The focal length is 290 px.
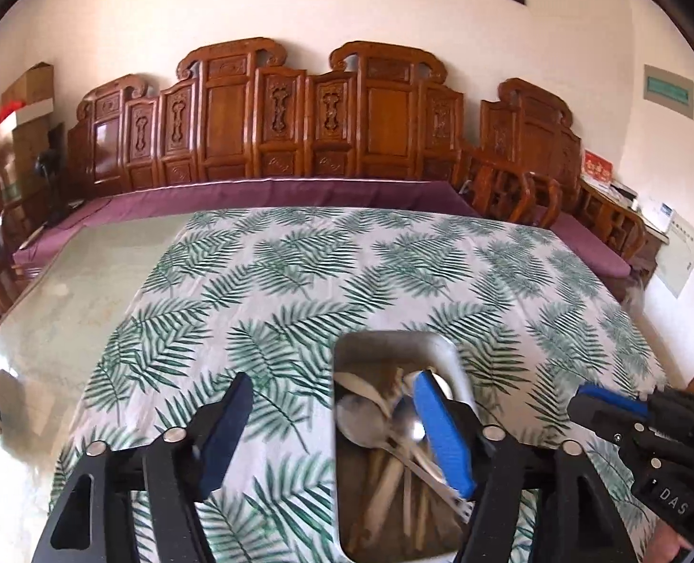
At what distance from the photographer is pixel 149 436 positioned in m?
0.21

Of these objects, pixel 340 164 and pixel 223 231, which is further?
pixel 340 164

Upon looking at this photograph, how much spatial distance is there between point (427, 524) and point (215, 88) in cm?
149.6

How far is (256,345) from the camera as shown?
0.32m

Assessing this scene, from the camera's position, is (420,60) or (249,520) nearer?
(249,520)

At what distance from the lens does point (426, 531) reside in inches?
6.57

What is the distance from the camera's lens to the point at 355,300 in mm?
396

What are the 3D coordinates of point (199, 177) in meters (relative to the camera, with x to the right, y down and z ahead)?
(-0.666, -0.485, 1.156)

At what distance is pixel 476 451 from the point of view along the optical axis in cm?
6.8

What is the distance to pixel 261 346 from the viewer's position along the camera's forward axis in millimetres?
320

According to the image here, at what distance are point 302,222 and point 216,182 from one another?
0.78 meters

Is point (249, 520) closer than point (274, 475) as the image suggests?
Yes

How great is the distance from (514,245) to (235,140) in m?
1.14

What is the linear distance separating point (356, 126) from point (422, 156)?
315 millimetres

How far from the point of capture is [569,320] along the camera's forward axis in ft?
1.30

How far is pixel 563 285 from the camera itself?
0.48 metres

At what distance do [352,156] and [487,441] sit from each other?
1.25m

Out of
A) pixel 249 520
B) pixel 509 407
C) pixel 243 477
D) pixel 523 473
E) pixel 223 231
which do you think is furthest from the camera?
pixel 223 231

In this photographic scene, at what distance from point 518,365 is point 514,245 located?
36.9 centimetres

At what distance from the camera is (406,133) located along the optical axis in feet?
3.76

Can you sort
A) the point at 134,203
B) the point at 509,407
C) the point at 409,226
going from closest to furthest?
the point at 509,407 < the point at 409,226 < the point at 134,203

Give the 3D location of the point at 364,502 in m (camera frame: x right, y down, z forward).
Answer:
(0.016, 0.169, 0.178)

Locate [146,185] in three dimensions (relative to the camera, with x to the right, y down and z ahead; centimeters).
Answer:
(-96.4, -49.2, 112.8)
